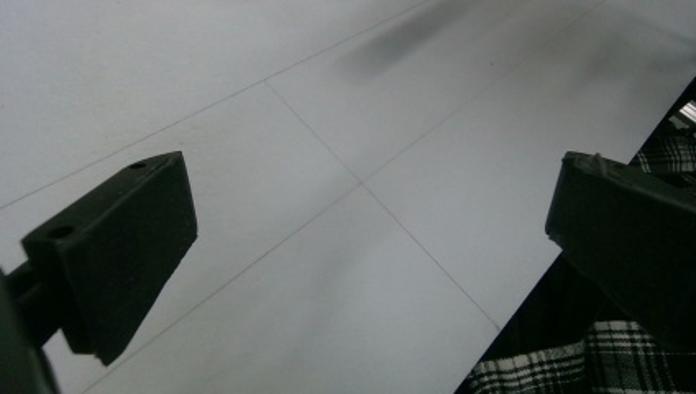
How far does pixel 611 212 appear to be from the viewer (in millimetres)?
71

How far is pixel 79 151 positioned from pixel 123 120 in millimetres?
27

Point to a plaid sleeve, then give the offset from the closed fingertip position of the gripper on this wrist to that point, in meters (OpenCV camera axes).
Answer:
[567, 370], offset (0.128, 0.109, 0.106)

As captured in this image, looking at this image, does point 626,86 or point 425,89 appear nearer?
point 425,89

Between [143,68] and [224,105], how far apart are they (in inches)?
2.15

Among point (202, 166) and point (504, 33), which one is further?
point (504, 33)

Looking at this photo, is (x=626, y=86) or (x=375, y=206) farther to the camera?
(x=626, y=86)

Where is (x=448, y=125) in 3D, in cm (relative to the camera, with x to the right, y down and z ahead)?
(6.8, -4.8, 24.0)

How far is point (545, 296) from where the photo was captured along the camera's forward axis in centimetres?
21.7

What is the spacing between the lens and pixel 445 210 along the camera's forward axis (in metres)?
0.210

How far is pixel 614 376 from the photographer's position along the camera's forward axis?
201 millimetres

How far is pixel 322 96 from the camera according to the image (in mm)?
231

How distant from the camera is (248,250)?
17.8cm

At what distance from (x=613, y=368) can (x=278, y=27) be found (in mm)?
302

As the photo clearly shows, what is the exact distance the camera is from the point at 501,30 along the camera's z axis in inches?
11.76

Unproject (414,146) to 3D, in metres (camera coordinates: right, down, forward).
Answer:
(0.042, -0.032, 0.227)

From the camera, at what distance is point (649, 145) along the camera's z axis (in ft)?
1.102

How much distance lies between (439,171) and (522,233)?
6.2 cm
